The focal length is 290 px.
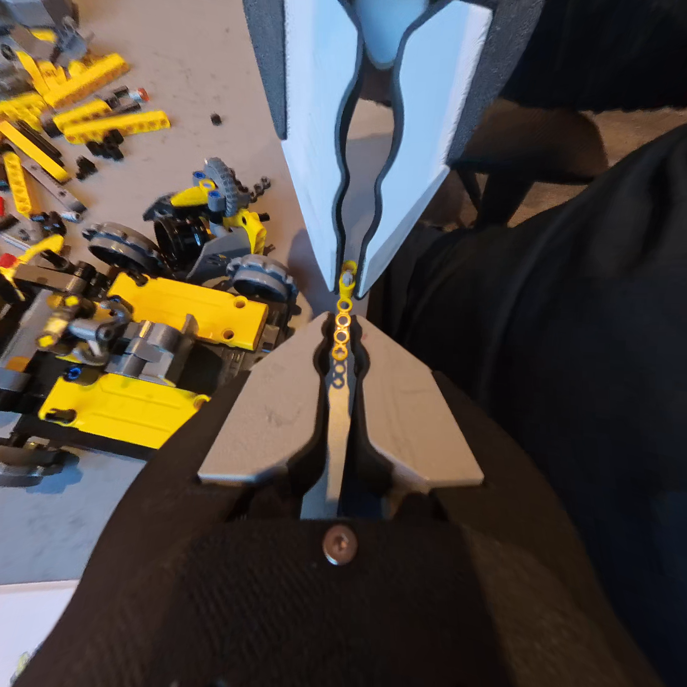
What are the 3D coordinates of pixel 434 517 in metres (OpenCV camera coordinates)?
(0.019, 0.037, 0.061)

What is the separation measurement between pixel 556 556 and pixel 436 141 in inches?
4.78

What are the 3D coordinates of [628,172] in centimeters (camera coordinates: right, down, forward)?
(15.8, -9.5, 16.0)

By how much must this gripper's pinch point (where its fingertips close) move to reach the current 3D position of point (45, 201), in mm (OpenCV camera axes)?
(-202, -81, 43)

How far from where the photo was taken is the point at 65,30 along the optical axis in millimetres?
232

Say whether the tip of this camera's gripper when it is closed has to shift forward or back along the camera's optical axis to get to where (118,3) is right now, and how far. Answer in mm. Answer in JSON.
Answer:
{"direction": "forward", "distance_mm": 123}

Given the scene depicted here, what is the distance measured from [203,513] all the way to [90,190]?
0.250 m

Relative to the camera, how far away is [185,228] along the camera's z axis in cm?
16.0

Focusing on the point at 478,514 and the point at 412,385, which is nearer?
the point at 478,514

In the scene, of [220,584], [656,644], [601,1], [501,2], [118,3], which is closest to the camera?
[220,584]

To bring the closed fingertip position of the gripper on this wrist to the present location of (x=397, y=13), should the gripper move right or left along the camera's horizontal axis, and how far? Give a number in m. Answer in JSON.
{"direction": "right", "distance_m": 0.020}

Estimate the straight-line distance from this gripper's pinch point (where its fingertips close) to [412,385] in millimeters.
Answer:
72

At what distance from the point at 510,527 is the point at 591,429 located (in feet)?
0.318

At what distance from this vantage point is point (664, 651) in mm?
109

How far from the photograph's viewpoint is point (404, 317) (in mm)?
256

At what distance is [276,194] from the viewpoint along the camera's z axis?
211 mm

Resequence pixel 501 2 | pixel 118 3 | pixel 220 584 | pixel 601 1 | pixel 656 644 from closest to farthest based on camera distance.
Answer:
pixel 220 584 < pixel 501 2 < pixel 656 644 < pixel 601 1 < pixel 118 3

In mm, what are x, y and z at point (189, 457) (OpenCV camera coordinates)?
(-36, 27, 68)

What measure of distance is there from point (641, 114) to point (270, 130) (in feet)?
6.276

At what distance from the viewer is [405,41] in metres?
0.092

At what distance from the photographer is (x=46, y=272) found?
0.447 ft

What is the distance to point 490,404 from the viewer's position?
0.518 feet

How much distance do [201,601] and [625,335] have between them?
162 mm

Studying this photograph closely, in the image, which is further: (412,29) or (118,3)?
(118,3)

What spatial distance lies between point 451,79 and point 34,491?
0.811ft

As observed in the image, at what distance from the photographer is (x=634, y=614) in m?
0.115

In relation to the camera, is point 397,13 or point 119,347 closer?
point 397,13
